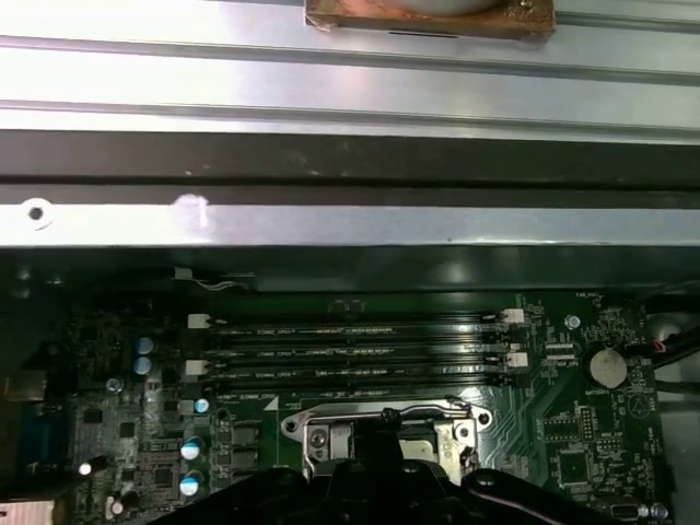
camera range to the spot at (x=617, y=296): 233 mm
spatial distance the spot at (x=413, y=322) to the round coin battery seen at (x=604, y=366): 101 mm
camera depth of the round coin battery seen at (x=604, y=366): 220 mm
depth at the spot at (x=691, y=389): 246 mm
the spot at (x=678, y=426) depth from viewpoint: 241 mm
